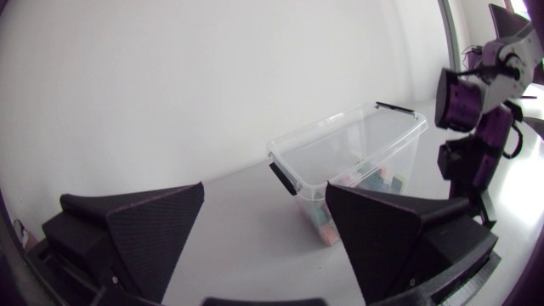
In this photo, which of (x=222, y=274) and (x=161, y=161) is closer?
(x=222, y=274)

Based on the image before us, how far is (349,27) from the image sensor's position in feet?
2.007

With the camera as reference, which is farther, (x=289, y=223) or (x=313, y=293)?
(x=289, y=223)

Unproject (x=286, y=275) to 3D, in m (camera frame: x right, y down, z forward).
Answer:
(0.039, 0.243, 0.277)

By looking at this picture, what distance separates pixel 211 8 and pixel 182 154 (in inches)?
19.53

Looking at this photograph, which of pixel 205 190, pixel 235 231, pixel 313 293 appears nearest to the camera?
pixel 313 293

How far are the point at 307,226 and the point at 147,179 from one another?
57.7 centimetres

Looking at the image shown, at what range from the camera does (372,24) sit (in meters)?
0.626

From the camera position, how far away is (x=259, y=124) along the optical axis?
0.652m

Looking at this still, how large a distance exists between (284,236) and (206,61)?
529 millimetres

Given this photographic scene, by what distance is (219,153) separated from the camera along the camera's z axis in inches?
25.57

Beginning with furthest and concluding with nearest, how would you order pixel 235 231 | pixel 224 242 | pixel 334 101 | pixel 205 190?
pixel 334 101 → pixel 205 190 → pixel 235 231 → pixel 224 242

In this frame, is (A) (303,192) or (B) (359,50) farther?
(B) (359,50)

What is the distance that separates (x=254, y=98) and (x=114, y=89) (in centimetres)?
49.2

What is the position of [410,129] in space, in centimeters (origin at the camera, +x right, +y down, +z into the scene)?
(24.1, -1.5, 25.2)

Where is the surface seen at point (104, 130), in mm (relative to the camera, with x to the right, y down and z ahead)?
(-570, -29, 518)

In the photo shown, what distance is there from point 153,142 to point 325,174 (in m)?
0.545

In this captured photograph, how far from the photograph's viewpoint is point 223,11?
1.655 feet

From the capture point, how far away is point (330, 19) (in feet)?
1.923

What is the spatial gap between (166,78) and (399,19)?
106.7cm

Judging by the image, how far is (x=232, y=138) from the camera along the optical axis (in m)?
0.645

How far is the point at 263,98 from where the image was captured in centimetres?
62.6

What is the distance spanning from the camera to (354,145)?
433 mm
